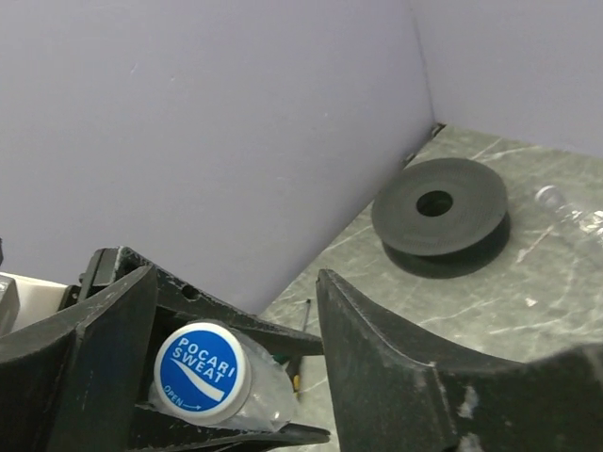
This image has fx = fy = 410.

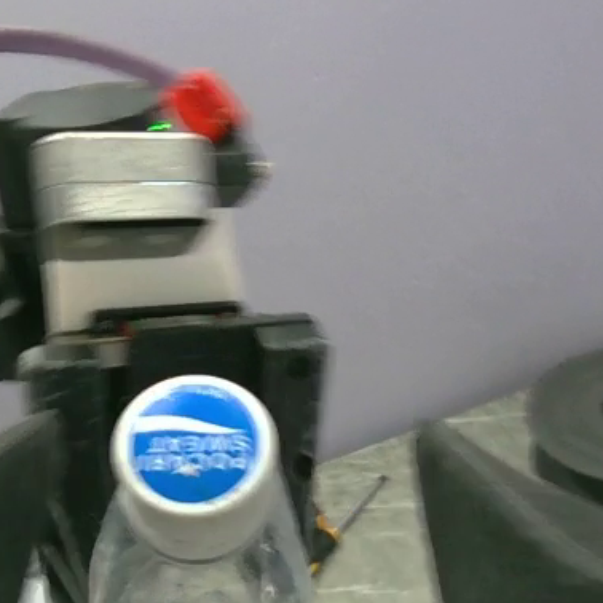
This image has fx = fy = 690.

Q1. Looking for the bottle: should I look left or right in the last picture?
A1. Left.

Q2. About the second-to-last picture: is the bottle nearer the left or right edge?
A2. Right.

